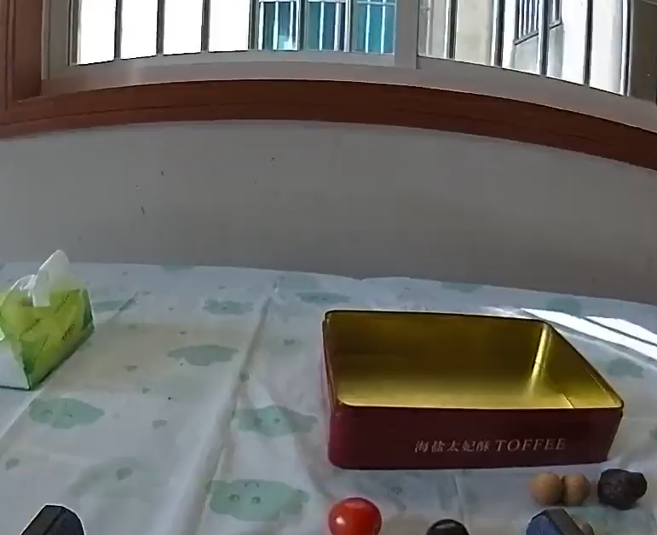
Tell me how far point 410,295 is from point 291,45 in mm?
610

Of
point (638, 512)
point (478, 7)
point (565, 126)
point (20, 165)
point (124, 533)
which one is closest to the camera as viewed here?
point (124, 533)

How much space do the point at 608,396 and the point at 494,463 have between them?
0.394ft

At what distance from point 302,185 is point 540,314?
422mm

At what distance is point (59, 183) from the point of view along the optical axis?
876mm

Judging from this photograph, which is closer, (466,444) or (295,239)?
(466,444)

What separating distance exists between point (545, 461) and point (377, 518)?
0.528ft

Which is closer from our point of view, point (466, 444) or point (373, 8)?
point (466, 444)

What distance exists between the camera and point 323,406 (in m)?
0.415

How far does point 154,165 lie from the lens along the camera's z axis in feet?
2.815

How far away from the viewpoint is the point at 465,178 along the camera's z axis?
2.729 feet

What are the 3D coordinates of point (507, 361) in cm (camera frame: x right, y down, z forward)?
(19.1, 9.4, 52.8)

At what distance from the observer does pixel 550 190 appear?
824 millimetres

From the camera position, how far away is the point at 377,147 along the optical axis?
83.0cm

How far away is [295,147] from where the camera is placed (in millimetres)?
839

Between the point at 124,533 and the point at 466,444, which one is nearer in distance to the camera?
the point at 124,533

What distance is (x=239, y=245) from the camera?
0.886 metres

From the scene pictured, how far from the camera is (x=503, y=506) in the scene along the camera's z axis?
12.40 inches

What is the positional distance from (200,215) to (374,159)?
11.98 inches

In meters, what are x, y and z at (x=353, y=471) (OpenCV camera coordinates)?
(0.018, 0.142, 0.348)

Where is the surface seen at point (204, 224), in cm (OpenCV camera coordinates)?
(-20.9, -7.6, 88.1)

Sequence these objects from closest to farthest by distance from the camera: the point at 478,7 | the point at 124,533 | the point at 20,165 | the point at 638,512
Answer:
the point at 124,533 → the point at 638,512 → the point at 20,165 → the point at 478,7

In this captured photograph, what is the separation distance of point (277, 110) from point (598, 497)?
2.311ft
